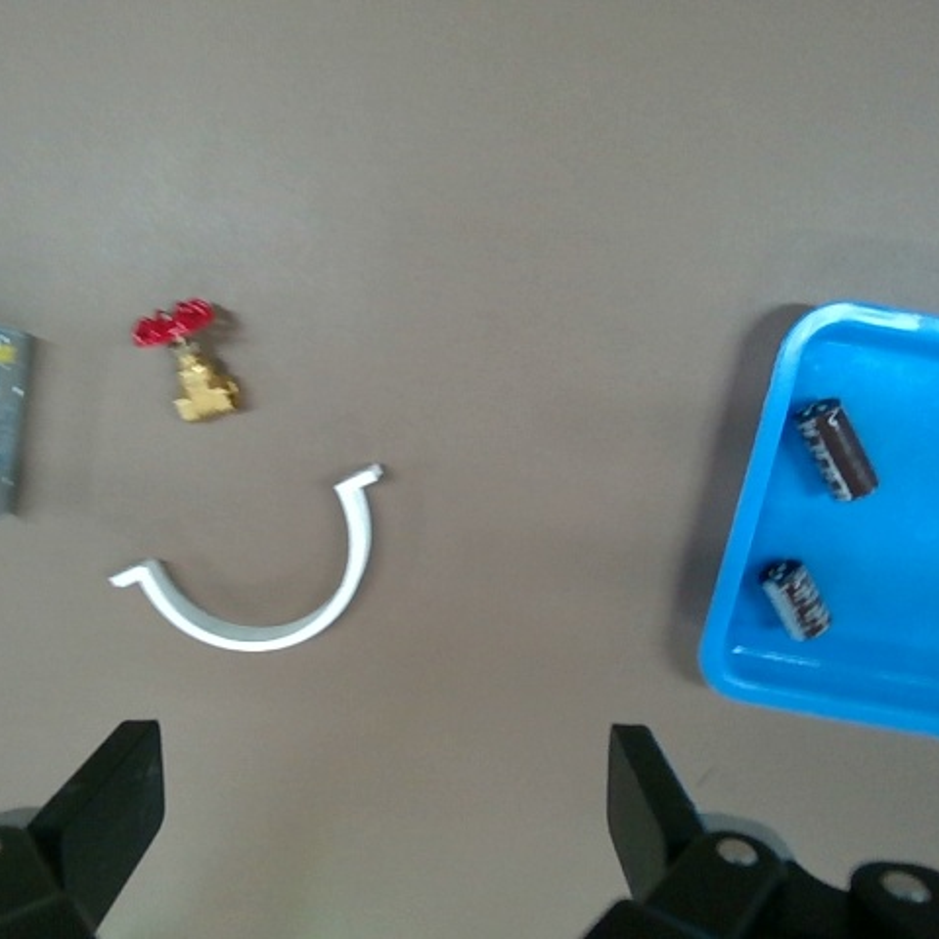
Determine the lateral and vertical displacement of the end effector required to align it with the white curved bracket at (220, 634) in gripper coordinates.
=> left by 13.8 cm / down by 7.8 cm
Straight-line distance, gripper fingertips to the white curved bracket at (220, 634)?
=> ~38.9 cm
